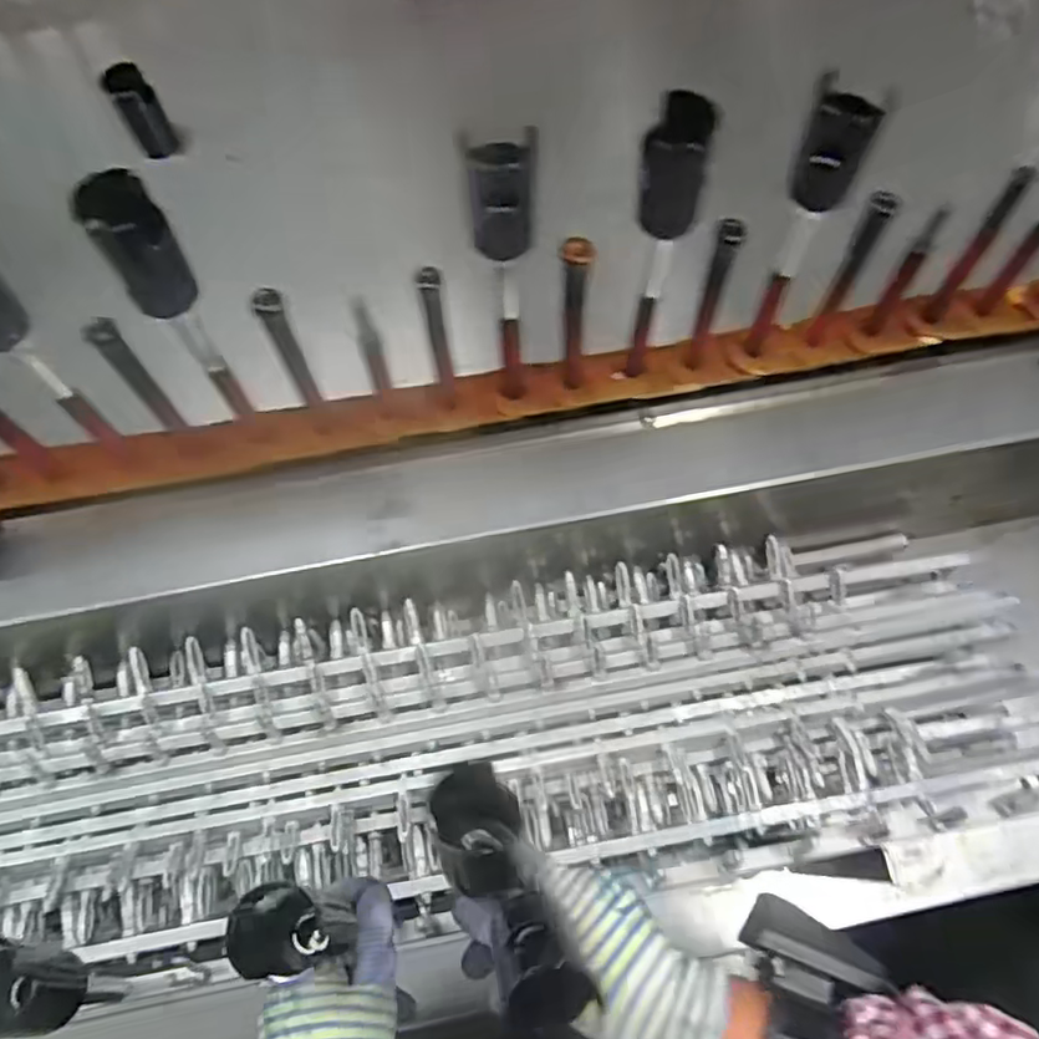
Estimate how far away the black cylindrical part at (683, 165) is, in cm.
44.5
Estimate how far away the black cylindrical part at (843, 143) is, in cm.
45.8
